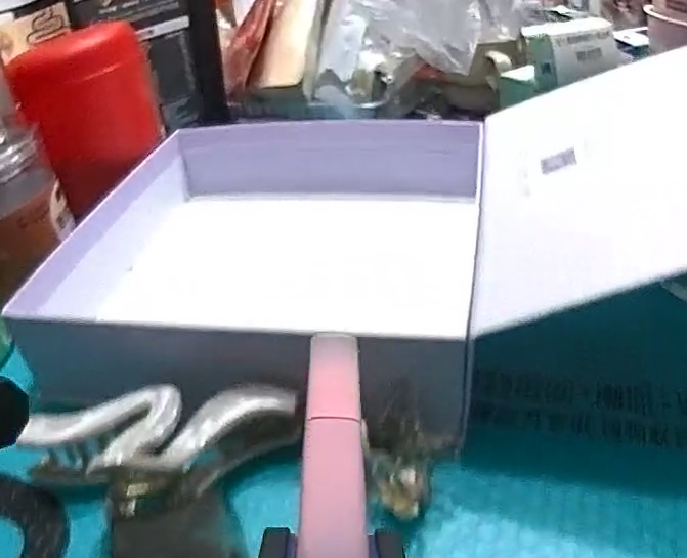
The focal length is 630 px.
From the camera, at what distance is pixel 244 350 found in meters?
0.252

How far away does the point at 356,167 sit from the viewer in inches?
17.30

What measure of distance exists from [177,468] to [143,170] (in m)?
0.249

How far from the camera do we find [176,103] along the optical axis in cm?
50.5

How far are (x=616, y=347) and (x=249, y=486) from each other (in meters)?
0.193

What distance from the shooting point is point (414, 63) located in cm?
54.8

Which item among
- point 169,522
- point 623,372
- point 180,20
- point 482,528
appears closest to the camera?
point 169,522

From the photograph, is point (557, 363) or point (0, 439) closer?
point (0, 439)

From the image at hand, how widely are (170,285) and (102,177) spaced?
0.323 ft

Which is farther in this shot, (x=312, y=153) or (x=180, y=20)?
(x=180, y=20)

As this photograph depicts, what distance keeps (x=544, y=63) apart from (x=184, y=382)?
14.36 inches

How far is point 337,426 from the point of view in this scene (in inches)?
5.35

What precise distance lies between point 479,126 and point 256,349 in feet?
0.775

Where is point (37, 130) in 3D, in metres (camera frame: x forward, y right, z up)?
(0.362, -0.192, 0.101)

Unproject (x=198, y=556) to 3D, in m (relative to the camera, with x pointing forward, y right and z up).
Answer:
(0.185, -0.047, -0.089)

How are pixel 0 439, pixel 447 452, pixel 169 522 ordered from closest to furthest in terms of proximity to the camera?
pixel 0 439 < pixel 169 522 < pixel 447 452

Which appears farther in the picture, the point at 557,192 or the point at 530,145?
the point at 530,145

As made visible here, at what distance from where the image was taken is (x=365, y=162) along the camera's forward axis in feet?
1.430

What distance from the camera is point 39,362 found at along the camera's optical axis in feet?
0.964

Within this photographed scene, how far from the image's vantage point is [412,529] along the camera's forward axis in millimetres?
224

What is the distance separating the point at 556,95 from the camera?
1.218ft

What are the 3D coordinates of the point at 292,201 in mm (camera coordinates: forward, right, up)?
(451, -36, 56)

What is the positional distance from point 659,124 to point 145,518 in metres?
0.282
